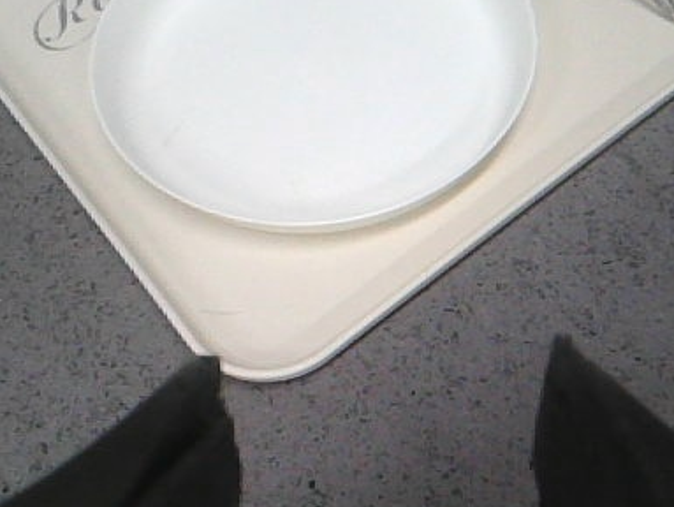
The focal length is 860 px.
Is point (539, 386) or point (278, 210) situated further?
point (278, 210)

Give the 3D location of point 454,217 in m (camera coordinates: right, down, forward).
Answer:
(0.045, -0.014, 0.328)

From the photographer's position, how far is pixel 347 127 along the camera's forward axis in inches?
13.86

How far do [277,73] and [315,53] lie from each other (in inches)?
0.76

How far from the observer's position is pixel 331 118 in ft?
1.16

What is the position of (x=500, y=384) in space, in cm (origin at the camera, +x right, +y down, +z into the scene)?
(5.6, 4.5, 29.3)

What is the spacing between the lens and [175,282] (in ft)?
1.06

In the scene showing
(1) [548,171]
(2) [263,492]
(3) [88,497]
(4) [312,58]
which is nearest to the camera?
(3) [88,497]

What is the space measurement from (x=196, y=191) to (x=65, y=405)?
92 millimetres

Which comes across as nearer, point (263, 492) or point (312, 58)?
point (263, 492)

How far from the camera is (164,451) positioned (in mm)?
93

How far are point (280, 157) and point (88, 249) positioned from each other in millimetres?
81

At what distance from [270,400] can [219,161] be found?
0.10 metres

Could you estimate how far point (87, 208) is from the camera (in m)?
0.33

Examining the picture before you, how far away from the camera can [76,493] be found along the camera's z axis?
8.3 cm

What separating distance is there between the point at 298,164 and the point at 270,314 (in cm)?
6.5

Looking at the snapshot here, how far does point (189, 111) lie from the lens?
0.36 meters

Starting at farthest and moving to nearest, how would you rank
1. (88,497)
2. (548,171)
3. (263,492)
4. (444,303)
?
(548,171), (444,303), (263,492), (88,497)

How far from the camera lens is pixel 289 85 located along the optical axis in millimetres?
366

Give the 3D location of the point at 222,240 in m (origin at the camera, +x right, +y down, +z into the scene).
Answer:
(-0.043, -0.005, 0.332)

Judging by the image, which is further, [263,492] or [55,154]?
[55,154]

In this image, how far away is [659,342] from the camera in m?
0.29

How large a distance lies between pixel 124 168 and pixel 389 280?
0.392ft
